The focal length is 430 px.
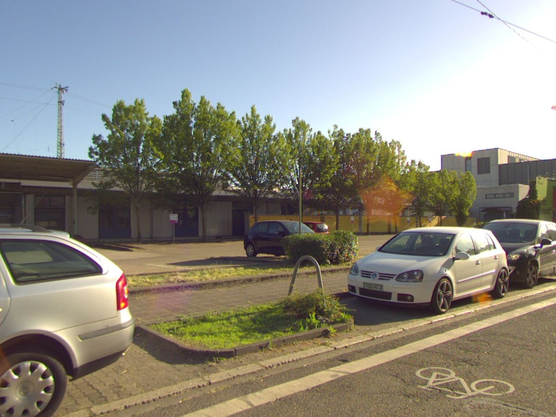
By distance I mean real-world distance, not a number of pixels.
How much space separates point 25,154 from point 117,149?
496 cm

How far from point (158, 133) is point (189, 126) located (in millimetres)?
4809

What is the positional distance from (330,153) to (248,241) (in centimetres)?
2066

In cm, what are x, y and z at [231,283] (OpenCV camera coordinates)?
(-102, 157, 938)

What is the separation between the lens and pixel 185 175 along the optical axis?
31.9 metres

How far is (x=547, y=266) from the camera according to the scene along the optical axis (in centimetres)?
1173

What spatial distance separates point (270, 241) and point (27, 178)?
19.9 m

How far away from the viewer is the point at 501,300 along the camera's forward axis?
8.99 metres

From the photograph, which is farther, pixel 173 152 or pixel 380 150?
pixel 380 150

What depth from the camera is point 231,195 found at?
3525 cm

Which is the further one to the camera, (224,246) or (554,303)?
(224,246)

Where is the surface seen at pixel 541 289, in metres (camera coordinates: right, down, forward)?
(6.09, 1.82, 10.58)

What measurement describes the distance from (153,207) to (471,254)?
1023 inches

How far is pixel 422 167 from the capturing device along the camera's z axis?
50575 millimetres

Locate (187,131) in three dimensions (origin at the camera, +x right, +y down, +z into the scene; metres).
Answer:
(-5.92, -4.83, 28.10)

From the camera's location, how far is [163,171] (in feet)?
89.6

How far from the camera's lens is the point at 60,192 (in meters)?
28.3

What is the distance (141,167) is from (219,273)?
1847 cm

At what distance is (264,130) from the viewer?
33.2 metres

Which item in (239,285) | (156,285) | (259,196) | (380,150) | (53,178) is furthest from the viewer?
(380,150)

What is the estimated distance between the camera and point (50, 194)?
2797cm

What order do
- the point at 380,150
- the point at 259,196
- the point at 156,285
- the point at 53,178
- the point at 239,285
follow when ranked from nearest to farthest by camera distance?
the point at 156,285
the point at 239,285
the point at 53,178
the point at 259,196
the point at 380,150

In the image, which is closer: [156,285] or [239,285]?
[156,285]
